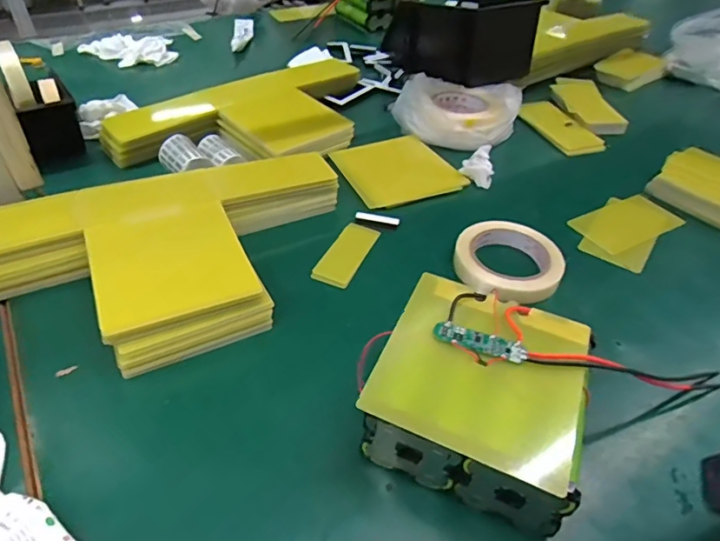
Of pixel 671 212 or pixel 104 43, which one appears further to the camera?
pixel 104 43

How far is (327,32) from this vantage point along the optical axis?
3.563 ft

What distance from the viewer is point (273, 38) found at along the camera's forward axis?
102.6 centimetres

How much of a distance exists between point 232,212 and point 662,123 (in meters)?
0.805

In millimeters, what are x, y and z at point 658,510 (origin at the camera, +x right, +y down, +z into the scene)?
(211, 170, 360)

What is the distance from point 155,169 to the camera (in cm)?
63.2

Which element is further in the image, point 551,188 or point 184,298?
point 551,188

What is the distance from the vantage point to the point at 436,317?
0.379 metres

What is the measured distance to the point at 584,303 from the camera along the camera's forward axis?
20.12 inches

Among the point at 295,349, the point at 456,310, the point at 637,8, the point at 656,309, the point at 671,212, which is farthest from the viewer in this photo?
the point at 637,8

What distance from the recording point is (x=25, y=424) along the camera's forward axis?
37.0 cm

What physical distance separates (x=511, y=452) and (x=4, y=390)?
0.394 meters

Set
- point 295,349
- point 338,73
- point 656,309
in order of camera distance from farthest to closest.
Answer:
point 338,73
point 656,309
point 295,349

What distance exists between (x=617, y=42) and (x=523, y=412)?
3.175ft

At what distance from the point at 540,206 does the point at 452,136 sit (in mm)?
161

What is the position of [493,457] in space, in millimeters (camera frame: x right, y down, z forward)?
(81, 115, 306)

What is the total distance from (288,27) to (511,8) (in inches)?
20.59

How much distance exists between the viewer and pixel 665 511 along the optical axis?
1.178 feet

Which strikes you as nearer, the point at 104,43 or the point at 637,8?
the point at 104,43

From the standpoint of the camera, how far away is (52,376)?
0.401 meters

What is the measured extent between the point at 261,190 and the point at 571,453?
396 millimetres

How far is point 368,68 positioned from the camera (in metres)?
0.898

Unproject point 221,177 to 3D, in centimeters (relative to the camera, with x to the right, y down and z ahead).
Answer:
(-15.6, -10.3, 54.0)
